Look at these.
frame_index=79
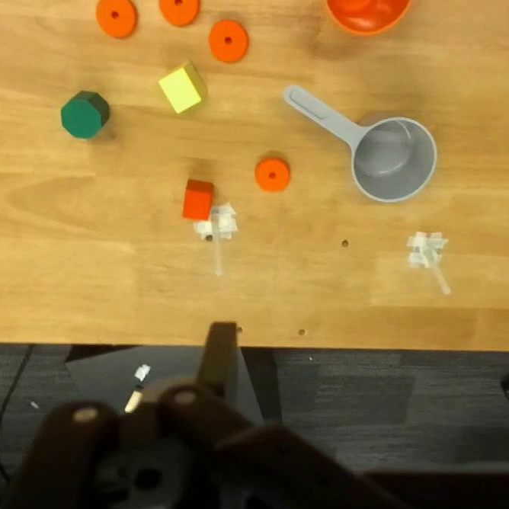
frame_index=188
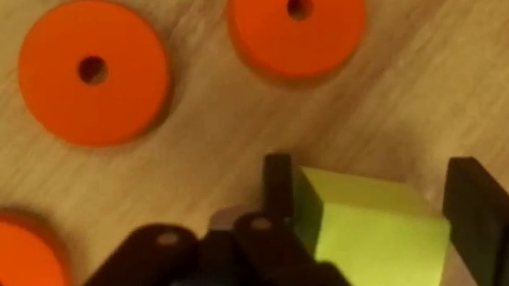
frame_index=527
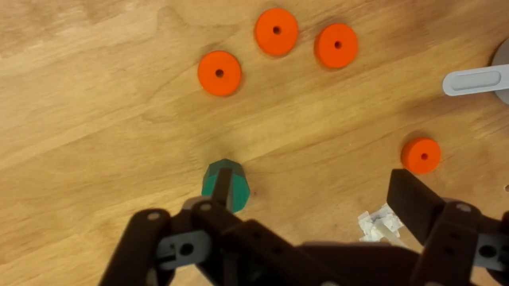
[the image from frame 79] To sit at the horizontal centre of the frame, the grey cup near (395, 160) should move left.
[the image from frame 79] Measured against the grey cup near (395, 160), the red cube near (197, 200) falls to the left in the image.
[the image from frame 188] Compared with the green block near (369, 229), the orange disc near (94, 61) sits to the left in the photo.
